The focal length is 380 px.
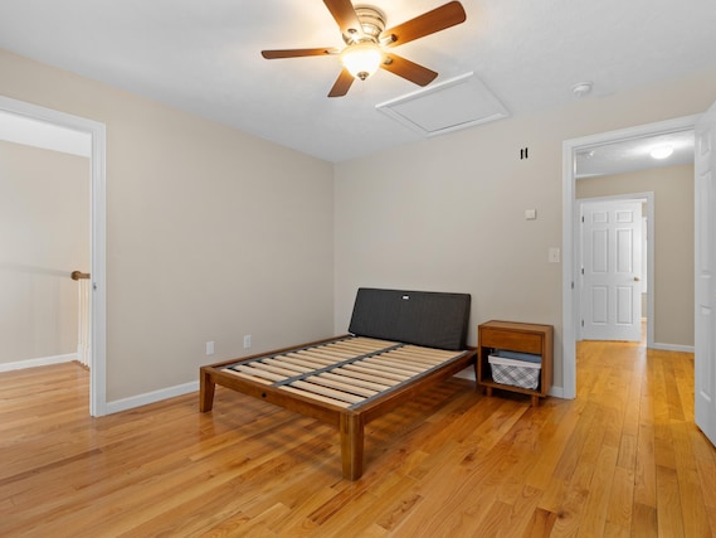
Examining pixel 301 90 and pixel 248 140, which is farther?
pixel 248 140

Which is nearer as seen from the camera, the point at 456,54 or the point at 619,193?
the point at 456,54

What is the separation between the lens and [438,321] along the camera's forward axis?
364 cm

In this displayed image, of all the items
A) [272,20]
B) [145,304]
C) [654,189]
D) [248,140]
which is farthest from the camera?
[654,189]

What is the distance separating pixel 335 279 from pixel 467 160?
2048 millimetres

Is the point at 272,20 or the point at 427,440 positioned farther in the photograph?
the point at 427,440

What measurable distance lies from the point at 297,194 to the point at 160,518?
325cm

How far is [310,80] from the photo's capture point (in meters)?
2.63

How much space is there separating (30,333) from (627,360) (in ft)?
21.6

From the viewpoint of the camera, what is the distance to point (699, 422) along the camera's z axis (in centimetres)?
253

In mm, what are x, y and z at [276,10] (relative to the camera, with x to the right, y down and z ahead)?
(-424, -1326, 1921)

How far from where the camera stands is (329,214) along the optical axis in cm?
462

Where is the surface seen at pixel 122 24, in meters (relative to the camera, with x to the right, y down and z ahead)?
(-1.29, -1.33, 2.01)

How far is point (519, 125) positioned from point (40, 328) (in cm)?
525

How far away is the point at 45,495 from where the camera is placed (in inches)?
67.2

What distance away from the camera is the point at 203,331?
3294mm

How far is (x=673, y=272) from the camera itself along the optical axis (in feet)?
16.4

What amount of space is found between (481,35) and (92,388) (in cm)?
342

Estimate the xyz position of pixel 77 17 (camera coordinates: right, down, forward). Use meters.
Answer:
(-1.50, -1.34, 1.95)

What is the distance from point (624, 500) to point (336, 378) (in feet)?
5.28

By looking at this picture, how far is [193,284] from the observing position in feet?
10.5

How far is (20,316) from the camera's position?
3834 mm

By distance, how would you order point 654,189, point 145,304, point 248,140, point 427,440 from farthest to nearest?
point 654,189 > point 248,140 > point 145,304 > point 427,440
